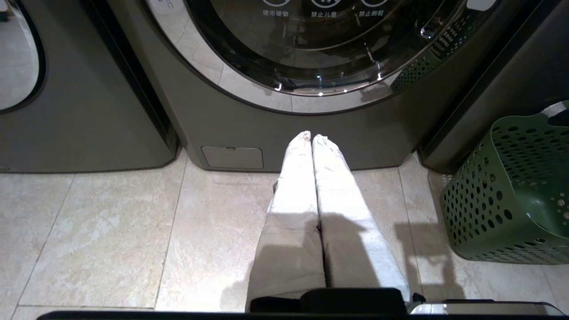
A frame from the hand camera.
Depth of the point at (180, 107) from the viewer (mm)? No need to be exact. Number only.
633

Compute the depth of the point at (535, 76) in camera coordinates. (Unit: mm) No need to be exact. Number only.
550

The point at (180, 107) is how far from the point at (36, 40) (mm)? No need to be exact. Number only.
253

